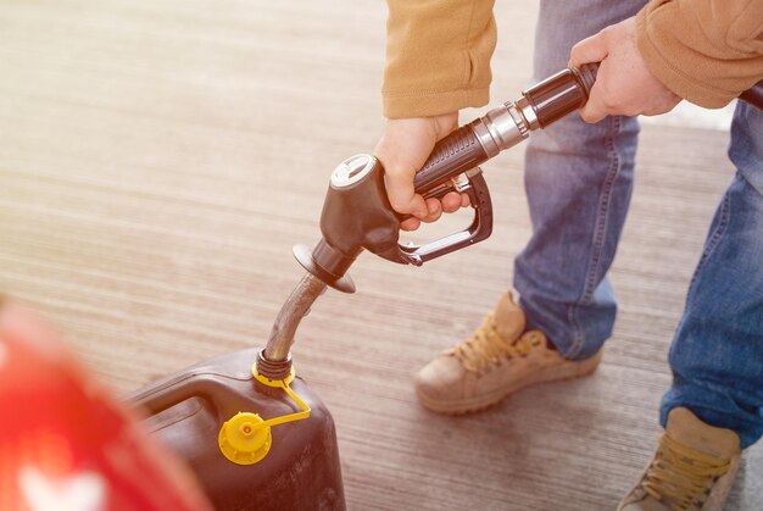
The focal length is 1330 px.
Prompt: Estimate the real-world distance between the nozzle handle grip seen at (x=450, y=159) and the yellow can cap seen at (x=245, y=438). [feet] Use a full sentence.
Response: The 3D distance between the nozzle handle grip seen at (x=450, y=159) and the yellow can cap seen at (x=245, y=438) comes to 1.2 feet.

Prompt: How far back from the lens is the beige sneaker seen at (x=494, y=364)? [feet] Use a full sentence.
Response: The estimated depth of the beige sneaker seen at (x=494, y=364) from the camera is 5.8 feet.

Prompt: I'd like the distance from the camera to the nozzle handle grip seen at (x=450, y=159). [feet] Use a full sentence.
Response: The nozzle handle grip seen at (x=450, y=159) is at a depth of 4.5 feet.

Prompt: To grasp the beige sneaker seen at (x=494, y=364), what opening width is needed? [feet] Use a full sentence.
Response: The beige sneaker seen at (x=494, y=364) has a width of 0.3 feet.

Prompt: Quick check: the nozzle handle grip seen at (x=450, y=159) wider than 0.06 feet? Reply YES or NO.
Response: YES

